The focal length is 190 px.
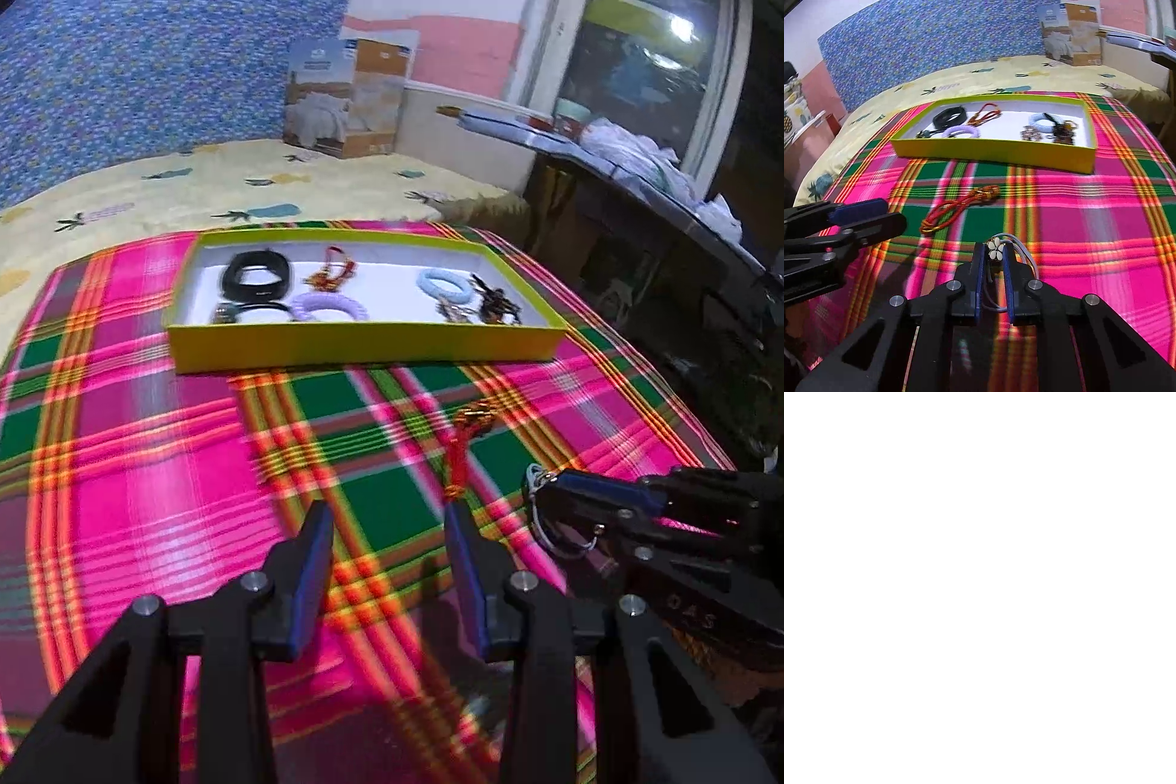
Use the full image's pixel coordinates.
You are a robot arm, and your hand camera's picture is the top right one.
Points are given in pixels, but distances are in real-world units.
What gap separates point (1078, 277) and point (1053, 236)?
3.9 cm

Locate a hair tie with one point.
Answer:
(995, 251)

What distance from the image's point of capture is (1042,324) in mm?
53

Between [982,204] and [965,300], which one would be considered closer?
[965,300]

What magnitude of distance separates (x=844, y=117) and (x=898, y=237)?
1596 mm

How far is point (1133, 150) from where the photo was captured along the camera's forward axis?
0.602ft

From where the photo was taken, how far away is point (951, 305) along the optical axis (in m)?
0.068

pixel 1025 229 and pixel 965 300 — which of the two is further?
pixel 1025 229

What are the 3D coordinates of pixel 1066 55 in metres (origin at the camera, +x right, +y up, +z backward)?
(0.599, 1.034, -0.944)

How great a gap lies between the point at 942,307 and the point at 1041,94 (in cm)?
41.7

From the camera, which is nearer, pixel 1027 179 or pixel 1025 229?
pixel 1025 229

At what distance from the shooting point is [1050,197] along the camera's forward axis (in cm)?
16.4

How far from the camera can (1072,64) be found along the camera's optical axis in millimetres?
940

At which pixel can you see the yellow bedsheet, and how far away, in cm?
(993, 75), 85.1 cm

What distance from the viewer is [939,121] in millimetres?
307

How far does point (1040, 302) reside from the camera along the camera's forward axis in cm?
6.5

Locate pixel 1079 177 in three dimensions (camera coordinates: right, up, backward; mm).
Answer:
(102, 20, -172)

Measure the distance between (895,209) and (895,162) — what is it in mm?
101

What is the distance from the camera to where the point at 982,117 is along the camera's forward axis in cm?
27.9
